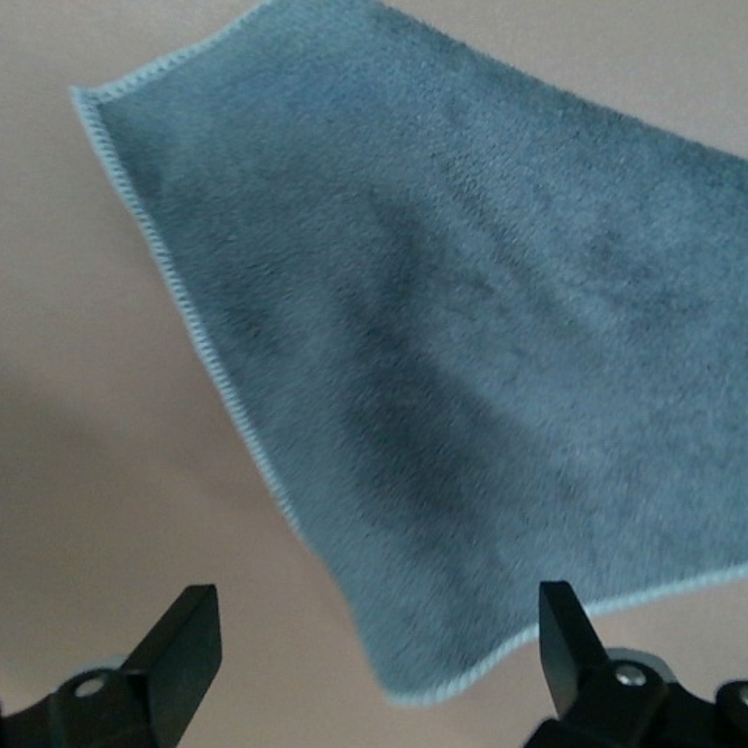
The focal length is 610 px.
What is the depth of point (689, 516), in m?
0.21
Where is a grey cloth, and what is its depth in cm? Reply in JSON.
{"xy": [522, 338], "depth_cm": 20.6}
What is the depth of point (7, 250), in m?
0.22
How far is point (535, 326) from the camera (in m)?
0.20
